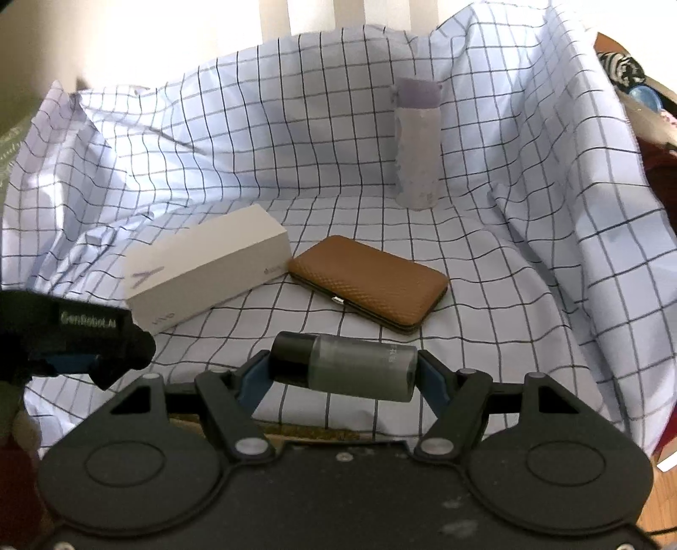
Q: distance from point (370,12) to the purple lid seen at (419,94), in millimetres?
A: Looks like 223 millimetres.
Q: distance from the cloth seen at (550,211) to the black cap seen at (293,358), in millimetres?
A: Looks like 335 millimetres.
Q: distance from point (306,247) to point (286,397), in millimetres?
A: Looks like 199 millimetres.
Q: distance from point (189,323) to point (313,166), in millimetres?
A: Looks like 310 millimetres.
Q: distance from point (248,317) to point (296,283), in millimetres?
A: Looks like 62 millimetres.
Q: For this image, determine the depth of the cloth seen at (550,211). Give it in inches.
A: Close to 12.1 inches.
